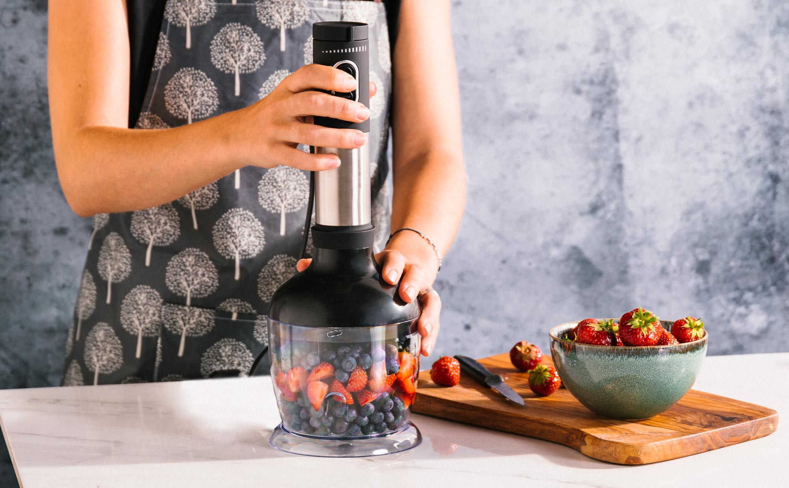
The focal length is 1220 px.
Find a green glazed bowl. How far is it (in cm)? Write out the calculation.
Pixel: (625, 374)
Endpoints: (556, 369), (695, 377)
Size in the image = √((695 − 556)² + (377 − 369)²) = 139 px
Physical size ≈ 12.0 cm
Depth = focal length × physical size / size in the image = 1220 × 12.0 / 139 = 105.3 cm
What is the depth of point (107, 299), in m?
1.439
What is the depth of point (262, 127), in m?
1.042
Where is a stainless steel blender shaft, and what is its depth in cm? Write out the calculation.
Pixel: (344, 188)
Endpoints: (336, 225), (364, 132)
Size in the image = √((364 − 336)² + (225 − 132)²) = 97 px
Physical size ≈ 7.9 cm
Depth = focal length × physical size / size in the image = 1220 × 7.9 / 97 = 99.4 cm
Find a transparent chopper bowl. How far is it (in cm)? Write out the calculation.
Pixel: (334, 407)
Endpoints: (274, 387), (415, 390)
Size in the image = √((415 − 274)² + (390 − 387)²) = 141 px
Physical size ≈ 11.7 cm
Depth = focal length × physical size / size in the image = 1220 × 11.7 / 141 = 101.2 cm
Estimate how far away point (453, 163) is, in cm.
138.7
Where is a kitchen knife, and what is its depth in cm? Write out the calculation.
Pixel: (487, 377)
Endpoints: (455, 356), (524, 403)
Size in the image = √((524 − 455)² + (403 − 356)²) = 83 px
Physical size ≈ 8.2 cm
Depth = focal length × physical size / size in the image = 1220 × 8.2 / 83 = 120.5 cm
